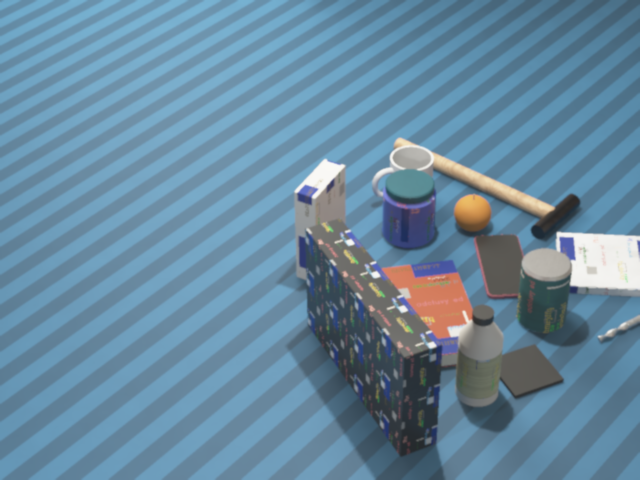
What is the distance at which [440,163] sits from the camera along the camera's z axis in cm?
231.8

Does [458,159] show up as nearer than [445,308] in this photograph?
No

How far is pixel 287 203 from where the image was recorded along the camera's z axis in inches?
89.39

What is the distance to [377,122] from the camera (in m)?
2.458

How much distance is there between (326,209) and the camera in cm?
205.2

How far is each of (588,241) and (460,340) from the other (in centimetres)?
41.4

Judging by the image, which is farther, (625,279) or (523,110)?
(523,110)

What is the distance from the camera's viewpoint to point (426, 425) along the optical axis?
180.7 cm

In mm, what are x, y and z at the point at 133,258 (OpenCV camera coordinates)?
(-300, 30, 2161)

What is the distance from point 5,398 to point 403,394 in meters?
0.585

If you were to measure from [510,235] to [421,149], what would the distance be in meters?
0.212

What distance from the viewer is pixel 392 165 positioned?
2.219m

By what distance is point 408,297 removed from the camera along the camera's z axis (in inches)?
80.35

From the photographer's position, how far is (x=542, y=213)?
7.260ft

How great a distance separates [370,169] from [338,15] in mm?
545

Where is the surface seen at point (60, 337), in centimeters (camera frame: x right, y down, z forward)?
(-39.0, 14.7, 201.8)

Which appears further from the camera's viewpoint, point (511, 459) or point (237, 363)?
point (237, 363)

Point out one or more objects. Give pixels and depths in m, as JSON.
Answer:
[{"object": "can", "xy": [544, 290], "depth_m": 1.955}, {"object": "hammer", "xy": [507, 194], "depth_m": 2.248}]
